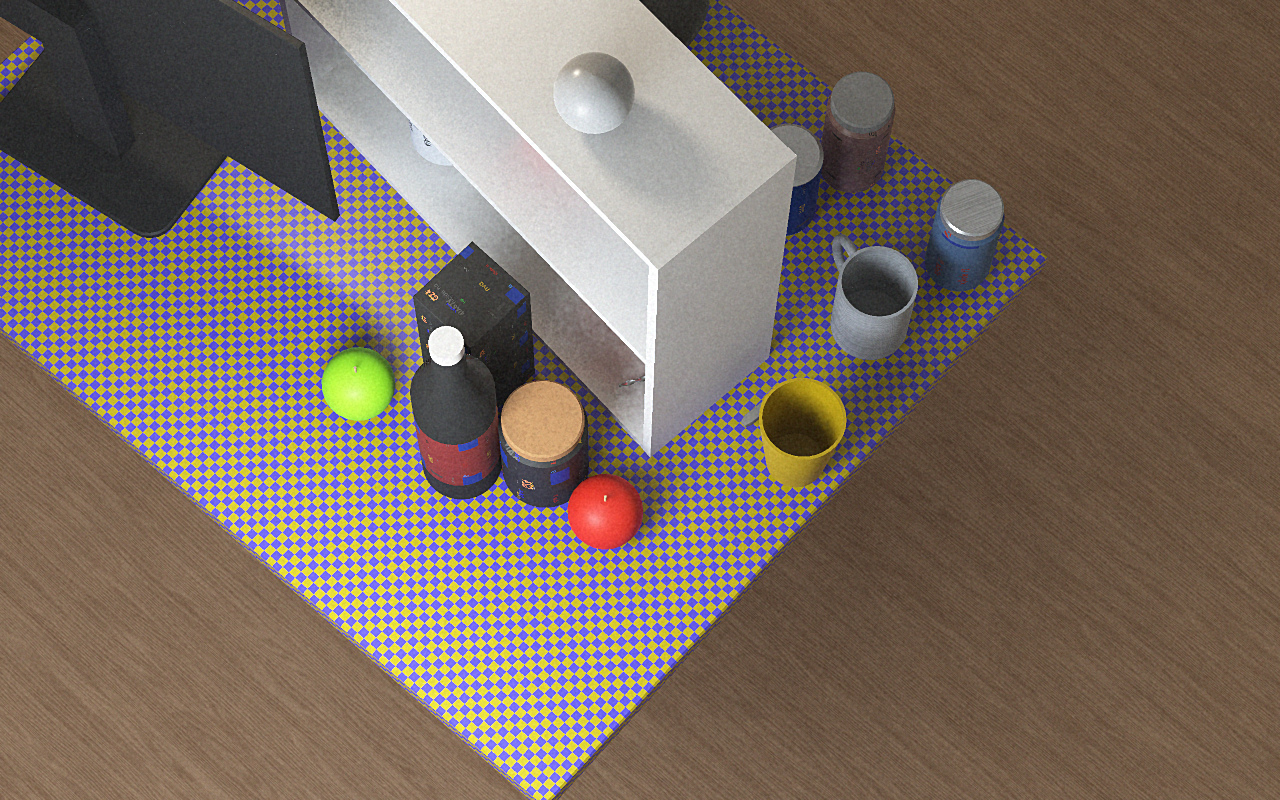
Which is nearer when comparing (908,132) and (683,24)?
(683,24)

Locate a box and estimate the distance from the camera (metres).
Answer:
(481, 316), 2.619 metres

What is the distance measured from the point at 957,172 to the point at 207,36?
142.8 cm

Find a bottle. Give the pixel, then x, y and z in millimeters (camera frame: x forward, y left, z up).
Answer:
[456, 418], at (2581, 162, -16)

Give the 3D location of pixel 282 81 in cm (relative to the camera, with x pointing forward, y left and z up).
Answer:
(250.6, 30.6, 27.3)

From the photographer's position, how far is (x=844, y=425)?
8.788 feet

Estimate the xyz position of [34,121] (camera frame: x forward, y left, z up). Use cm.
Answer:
(289.2, 59.8, 27.5)

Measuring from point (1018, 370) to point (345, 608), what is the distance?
118.8 cm

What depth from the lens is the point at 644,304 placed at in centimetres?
259.2

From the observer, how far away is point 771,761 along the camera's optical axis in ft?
11.297

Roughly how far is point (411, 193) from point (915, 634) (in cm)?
97.0

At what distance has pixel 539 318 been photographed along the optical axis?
282.1 cm

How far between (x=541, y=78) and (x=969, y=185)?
1.658 ft

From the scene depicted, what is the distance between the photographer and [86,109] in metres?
2.806

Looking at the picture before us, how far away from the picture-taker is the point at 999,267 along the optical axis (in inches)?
112.49

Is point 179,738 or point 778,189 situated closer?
point 778,189

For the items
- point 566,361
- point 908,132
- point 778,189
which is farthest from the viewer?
point 908,132

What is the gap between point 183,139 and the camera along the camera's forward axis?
2.886m

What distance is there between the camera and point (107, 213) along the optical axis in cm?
285.8
